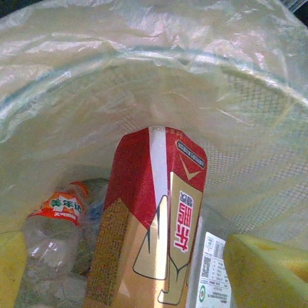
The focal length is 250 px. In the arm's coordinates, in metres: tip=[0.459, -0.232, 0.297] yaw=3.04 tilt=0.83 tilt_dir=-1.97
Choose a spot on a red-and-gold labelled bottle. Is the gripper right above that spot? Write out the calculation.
Red-and-gold labelled bottle: at (153, 212)
Going straight down, the gripper lands at: (77, 238)
Error right in the picture ≈ 0.036 m
Error up in the picture ≈ 0.017 m
Picture right, in the arm's axes = (cos(yaw), sin(yaw)) = (cos(3.04), sin(3.04)) = (-0.995, 0.101)
Picture up, in the arm's axes = (-sin(yaw), cos(yaw)) = (-0.101, -0.995)
Move = error right × picture right + error up × picture up = 0.036 × (-0.995, 0.101) + 0.017 × (-0.101, -0.995) = (-0.038, -0.013) m
New position = tip + move = (0.459, -0.232) + (-0.038, -0.013) = (0.421, -0.245) m
Length of the move = √((-0.038)² + (-0.013)²) = 0.040 m
Lined up (within 0.02 m)? 0.040 ≥ 0.02, so no
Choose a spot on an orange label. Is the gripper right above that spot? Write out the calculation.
Orange label: at (62, 206)
Going straight down, the gripper lands at: (77, 238)
Error right in the picture ≈ -0.014 m
Error up in the picture ≈ 0.029 m
Picture right, in the arm's axes = (cos(yaw), sin(yaw)) = (cos(3.04), sin(3.04)) = (-0.995, 0.101)
Picture up, in the arm's axes = (-sin(yaw), cos(yaw)) = (-0.101, -0.995)
Move = error right × picture right + error up × picture up = -0.014 × (-0.995, 0.101) + 0.029 × (-0.101, -0.995) = (0.011, -0.030) m
New position = tip + move = (0.459, -0.232) + (0.011, -0.030) = (0.470, -0.262) m
Length of the move = √(0.011² + (-0.030)²) = 0.032 m
Lined up (within 0.02 m)? 0.032 ≥ 0.02, so no
